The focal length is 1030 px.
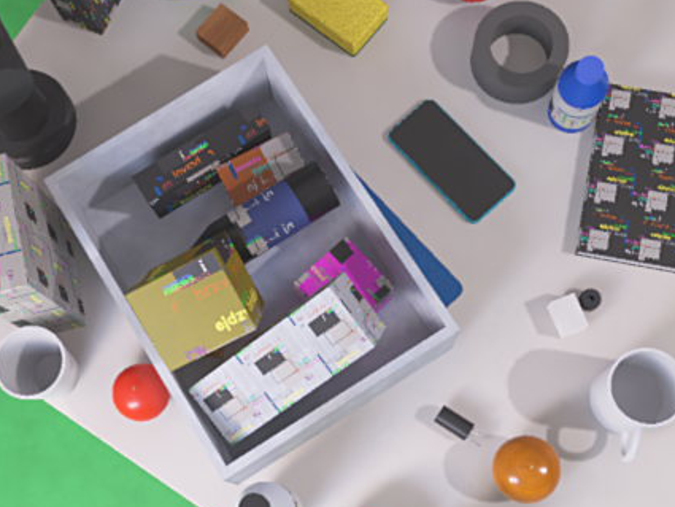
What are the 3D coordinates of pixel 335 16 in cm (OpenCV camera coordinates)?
(-0.2, -29.6, 129.9)

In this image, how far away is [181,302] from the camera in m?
1.043

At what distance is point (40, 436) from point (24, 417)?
47mm

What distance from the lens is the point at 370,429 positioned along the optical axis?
1.198 m

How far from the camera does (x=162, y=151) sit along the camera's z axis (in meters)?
1.258

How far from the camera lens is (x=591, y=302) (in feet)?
3.962

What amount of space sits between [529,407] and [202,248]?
42.7 cm

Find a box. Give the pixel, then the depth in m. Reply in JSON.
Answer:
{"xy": [288, 358], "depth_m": 1.078}

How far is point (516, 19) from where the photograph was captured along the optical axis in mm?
1286

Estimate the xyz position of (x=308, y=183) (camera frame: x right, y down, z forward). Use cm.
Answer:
(-3.2, -7.7, 114.2)

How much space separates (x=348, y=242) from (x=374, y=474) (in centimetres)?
27.1

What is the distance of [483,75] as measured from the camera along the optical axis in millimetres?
1268

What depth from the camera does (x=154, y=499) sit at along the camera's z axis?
179.5cm

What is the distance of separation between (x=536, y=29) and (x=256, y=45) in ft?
1.159

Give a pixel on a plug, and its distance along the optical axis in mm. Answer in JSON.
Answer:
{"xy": [456, 423], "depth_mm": 1171}

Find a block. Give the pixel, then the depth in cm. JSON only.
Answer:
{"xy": [223, 30], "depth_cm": 131.4}

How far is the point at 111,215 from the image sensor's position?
1.276 meters
